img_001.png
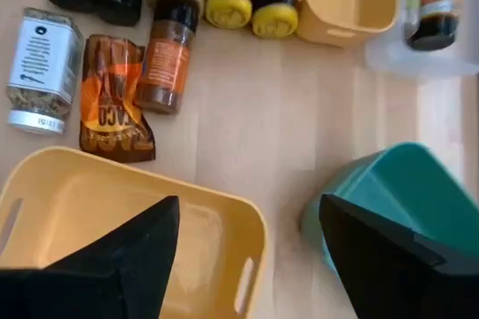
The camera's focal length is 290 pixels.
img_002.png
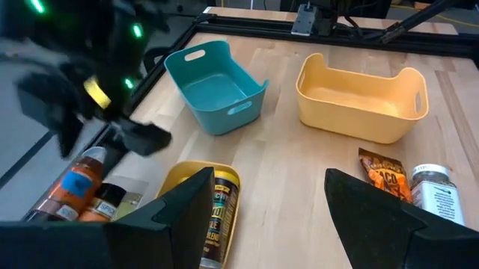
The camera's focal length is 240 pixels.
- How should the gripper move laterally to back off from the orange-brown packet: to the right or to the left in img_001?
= right
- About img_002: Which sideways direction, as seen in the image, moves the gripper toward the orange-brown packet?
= right
